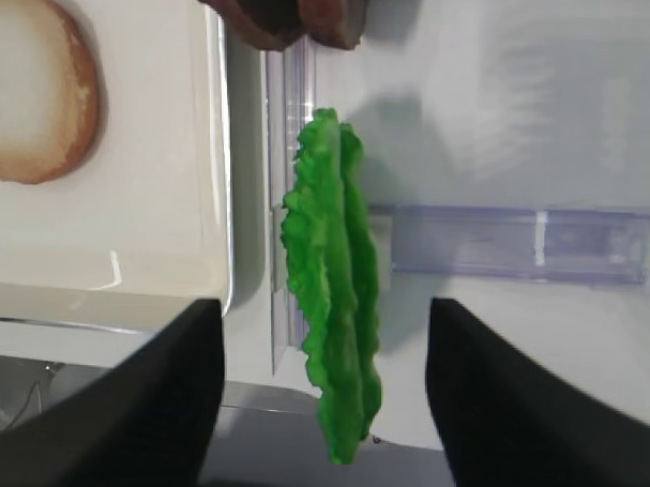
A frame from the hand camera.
Query: How much distance lies between the spot at (15, 126) and the lettuce at pixel (334, 295), point to point? A rough figure will do. Spell it out.
Result: Eight inches.
Query: Which is the more distant of the lettuce at pixel (334, 295) and the spot at (3, 380)?
Result: The spot at (3, 380).
Query: Estimate, in the real 3D scene, the distance from the spot at (311, 347) to the spot at (426, 148). A rough figure will do. Spell it out.
Result: Five inches.
Query: Tell me if the spot at (589, 229) is beyond 4.8 inches from the camera.
Result: Yes.
